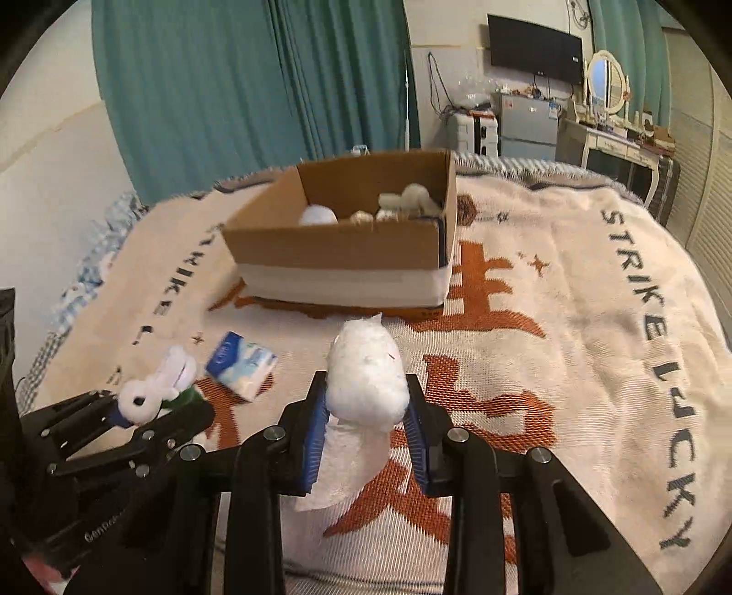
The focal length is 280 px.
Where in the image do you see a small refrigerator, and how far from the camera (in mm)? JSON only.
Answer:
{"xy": [526, 124], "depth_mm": 1238}

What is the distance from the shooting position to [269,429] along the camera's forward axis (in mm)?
79

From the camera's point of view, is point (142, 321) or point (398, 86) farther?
point (398, 86)

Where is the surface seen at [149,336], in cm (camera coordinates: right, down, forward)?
(-33.3, 4.5, 33.9)

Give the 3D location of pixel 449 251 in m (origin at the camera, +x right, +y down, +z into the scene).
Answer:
(0.069, -0.045, 0.223)

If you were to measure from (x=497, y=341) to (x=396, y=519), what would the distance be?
0.551ft

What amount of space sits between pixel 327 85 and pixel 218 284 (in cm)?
208.2

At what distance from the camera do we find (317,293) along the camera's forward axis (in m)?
0.266

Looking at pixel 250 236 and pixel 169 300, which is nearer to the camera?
pixel 250 236

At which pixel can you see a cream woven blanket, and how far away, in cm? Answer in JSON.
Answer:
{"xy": [572, 293], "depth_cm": 25.8}

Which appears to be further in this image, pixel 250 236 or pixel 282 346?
pixel 282 346

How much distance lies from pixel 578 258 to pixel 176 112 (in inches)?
57.14

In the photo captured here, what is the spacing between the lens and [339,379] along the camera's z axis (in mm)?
105

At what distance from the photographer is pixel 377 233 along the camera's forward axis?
0.675 ft

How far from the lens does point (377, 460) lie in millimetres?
108

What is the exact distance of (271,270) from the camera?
10.30 inches

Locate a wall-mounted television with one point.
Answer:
(535, 48)

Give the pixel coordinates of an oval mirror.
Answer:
(606, 85)

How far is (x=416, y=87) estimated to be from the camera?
60.96 inches

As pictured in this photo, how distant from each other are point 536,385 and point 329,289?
200mm

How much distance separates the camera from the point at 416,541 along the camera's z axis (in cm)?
13.4

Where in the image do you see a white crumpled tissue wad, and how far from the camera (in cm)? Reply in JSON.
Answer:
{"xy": [368, 380], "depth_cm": 9.9}
